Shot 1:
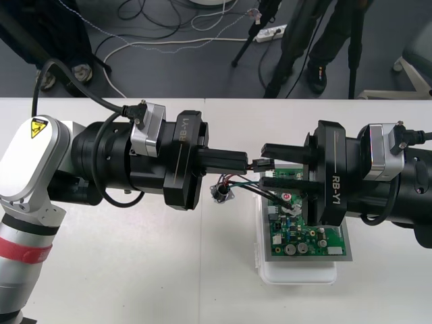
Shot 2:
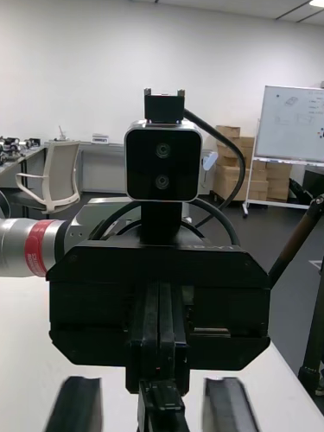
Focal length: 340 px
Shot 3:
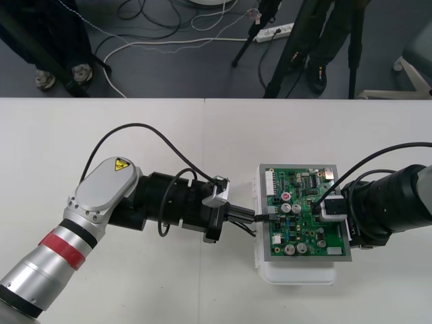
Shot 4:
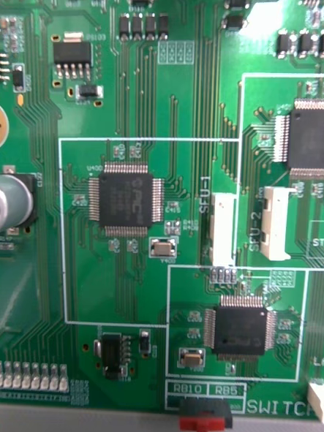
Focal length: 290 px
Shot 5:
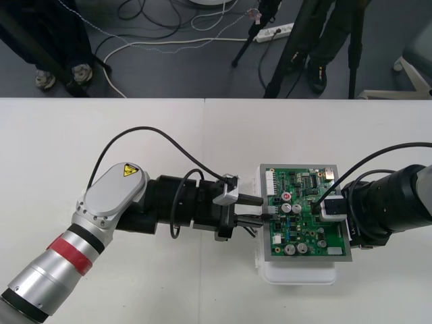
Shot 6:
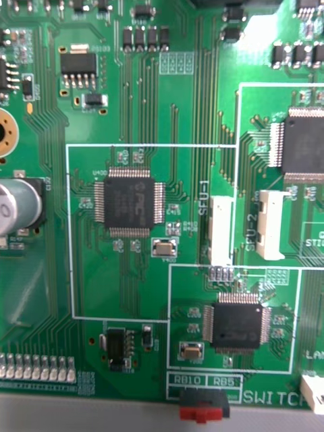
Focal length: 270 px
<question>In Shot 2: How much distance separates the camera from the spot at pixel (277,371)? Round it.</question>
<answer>0.7 m.</answer>
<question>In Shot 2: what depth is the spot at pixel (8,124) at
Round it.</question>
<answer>4.9 m.</answer>
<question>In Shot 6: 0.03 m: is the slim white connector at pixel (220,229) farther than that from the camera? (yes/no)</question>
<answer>Yes.</answer>
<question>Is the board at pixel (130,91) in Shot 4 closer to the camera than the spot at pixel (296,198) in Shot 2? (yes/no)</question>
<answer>Yes.</answer>
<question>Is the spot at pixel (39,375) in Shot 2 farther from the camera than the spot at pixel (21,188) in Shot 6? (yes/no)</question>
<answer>Yes.</answer>
